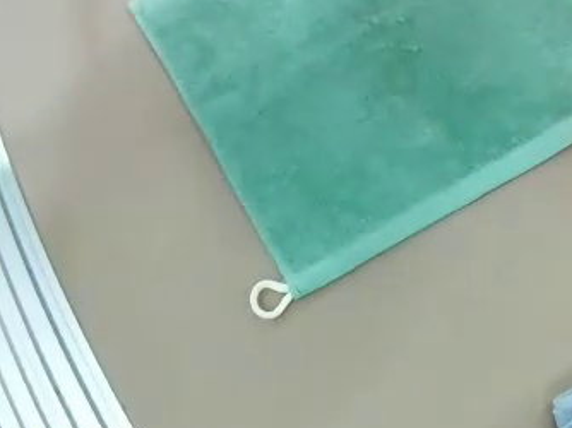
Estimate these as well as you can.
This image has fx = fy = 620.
Please give distance of point (341, 223) from point (238, 327).
1: 1.6 in
2: 4.2 in
3: 2.6 in
4: 1.0 in
Answer: 2
Distance of point (372, 214) relative to point (550, 309)?
1: 10.8 in
2: 5.8 in
Answer: 2
Straight-line distance, point (435, 84) to point (57, 21)?
1: 30.3 in
2: 14.8 in
Answer: 2
Quick one: depth of point (341, 223)?
1: 49.7 in
2: 11.0 in
3: 30.1 in
4: 18.2 in
Answer: 4
